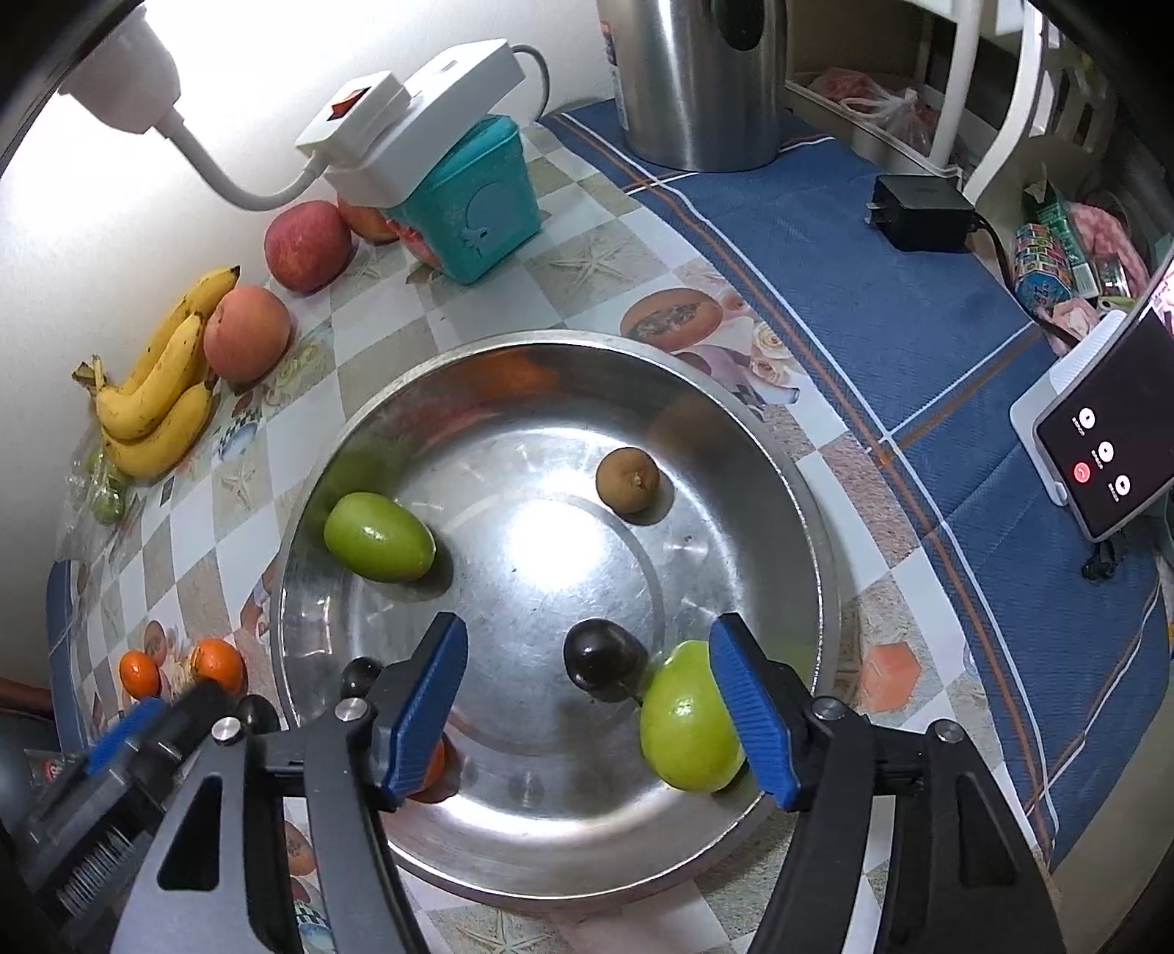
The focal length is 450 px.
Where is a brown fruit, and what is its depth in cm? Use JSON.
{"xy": [627, 478], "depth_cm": 16.8}
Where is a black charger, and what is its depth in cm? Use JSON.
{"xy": [917, 213], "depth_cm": 17.3}
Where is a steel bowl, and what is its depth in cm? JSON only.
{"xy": [748, 539], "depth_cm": 16.5}
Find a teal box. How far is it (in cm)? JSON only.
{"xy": [469, 198], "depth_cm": 19.2}
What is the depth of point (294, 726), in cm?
15.3
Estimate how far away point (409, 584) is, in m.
0.20
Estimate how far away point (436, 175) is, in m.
0.17
